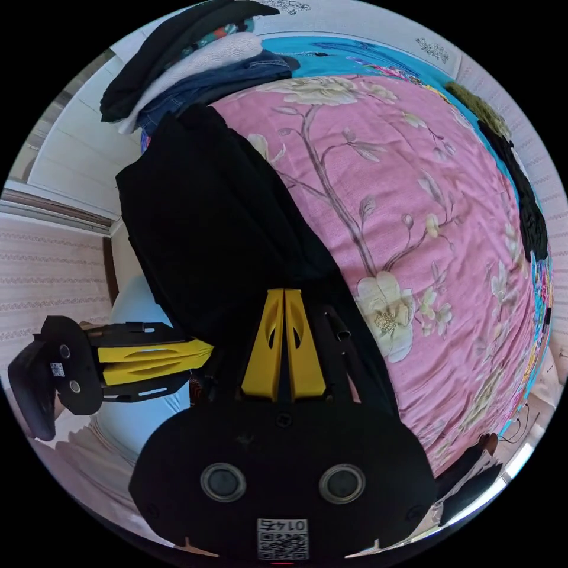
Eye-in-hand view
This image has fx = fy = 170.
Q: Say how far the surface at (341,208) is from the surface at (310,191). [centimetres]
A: About 3.6 cm.
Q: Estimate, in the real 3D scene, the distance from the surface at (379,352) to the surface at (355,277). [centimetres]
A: About 8.5 cm.
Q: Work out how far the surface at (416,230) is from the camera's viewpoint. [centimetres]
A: About 14.5 cm.
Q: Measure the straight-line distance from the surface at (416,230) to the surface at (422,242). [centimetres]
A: About 1.5 cm.
